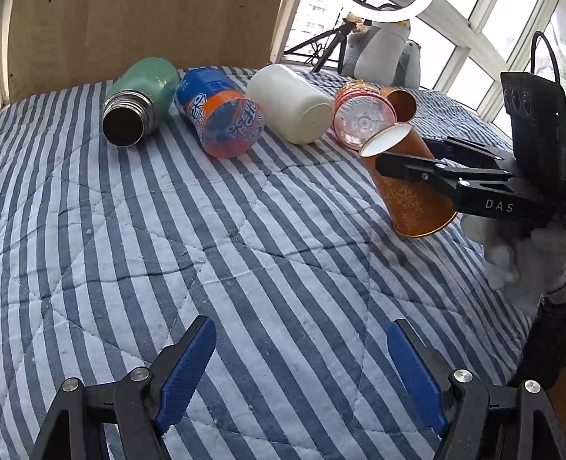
Question: What's the camera's distance to the white jar at (x=292, y=102)?
Answer: About 26.0 cm

Question: How far off is the bedspread at (x=171, y=232) from whoever took this picture?
Answer: About 18.0 cm

Question: depth of the small orange cup at (x=399, y=102)
Answer: About 44.9 cm

Question: Guess how far the pink-red plastic jar at (x=364, y=117) is from the lens.
Answer: About 29.6 cm

Question: From where this photo was taken, how far away is the blue-orange bottle at (x=223, y=119)?
Answer: About 22.0 cm

Question: Quick one: the green steel flask at (x=140, y=98) nearer the lens than the surface at (x=368, y=179)? True or false?
Answer: True

Question: Is the camera more than 9 cm away from the surface at (x=318, y=287)? True or false?
Answer: True

